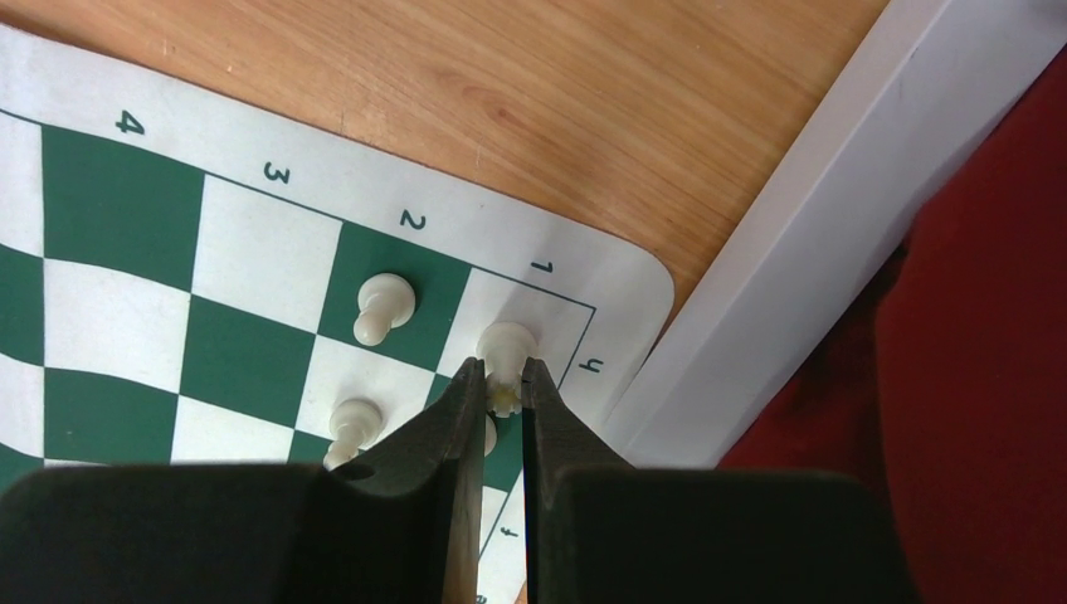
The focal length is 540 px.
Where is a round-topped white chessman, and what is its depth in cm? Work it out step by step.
Position in the image: (386, 295)
Edge pixels: (354, 327), (408, 284)
Size in the image = sqrt((408 - 354)^2 + (327 - 284)^2) = 69 px
True size: about 1.9 cm
Distance from the camera = focal length * true size / size in the image = 540 * 1.9 / 69 = 14.9 cm
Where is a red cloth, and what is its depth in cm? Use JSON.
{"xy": [920, 405], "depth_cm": 10.3}
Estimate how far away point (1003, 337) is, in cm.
10.1
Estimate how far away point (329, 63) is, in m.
0.131
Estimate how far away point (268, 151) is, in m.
0.139
